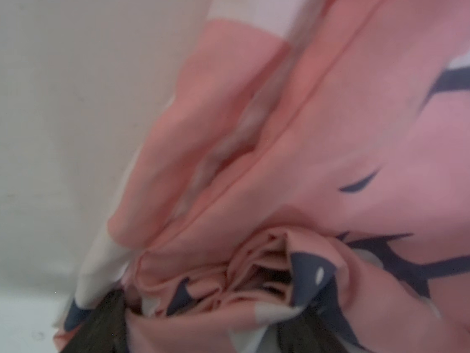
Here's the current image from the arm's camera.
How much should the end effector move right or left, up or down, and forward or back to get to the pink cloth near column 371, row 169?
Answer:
0.045m to the right, 0.047m up and 0.003m forward
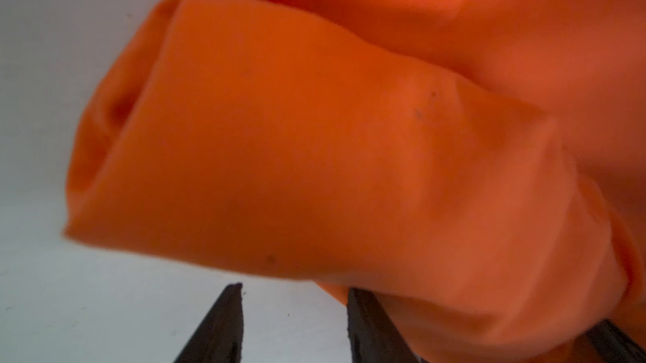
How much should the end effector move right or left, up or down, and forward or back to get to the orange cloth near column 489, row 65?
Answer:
0.063m to the right, 0.069m up and 0.028m forward
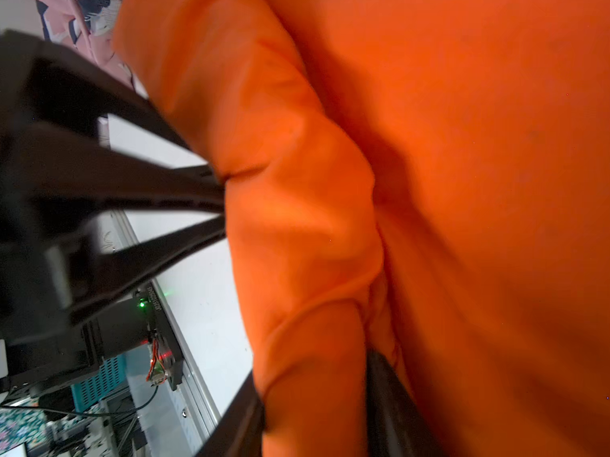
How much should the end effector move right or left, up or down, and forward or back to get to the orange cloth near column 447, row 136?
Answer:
0.036m to the right, 0.073m up and 0.013m forward
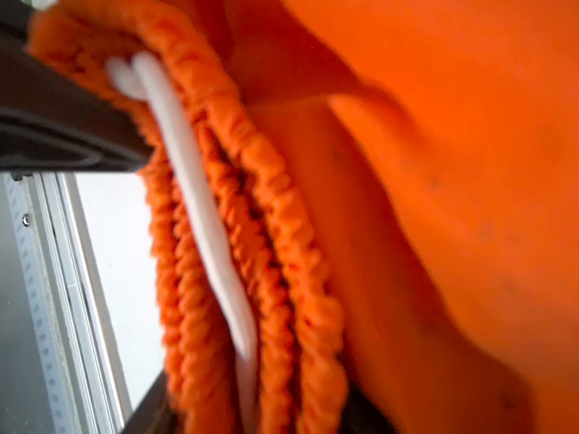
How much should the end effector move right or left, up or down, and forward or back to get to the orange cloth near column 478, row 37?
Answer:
0.037m to the right, 0.082m up and 0.000m forward
